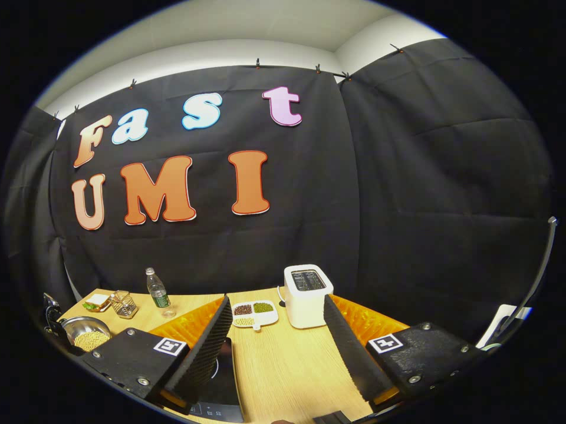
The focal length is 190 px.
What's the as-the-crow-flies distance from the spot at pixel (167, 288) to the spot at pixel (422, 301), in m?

1.065 m

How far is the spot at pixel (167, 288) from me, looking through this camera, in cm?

67.6 cm

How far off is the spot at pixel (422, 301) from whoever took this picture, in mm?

528 mm

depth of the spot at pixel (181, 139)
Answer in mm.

655 mm

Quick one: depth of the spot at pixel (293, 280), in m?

0.466 m

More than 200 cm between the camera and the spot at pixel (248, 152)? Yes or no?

no

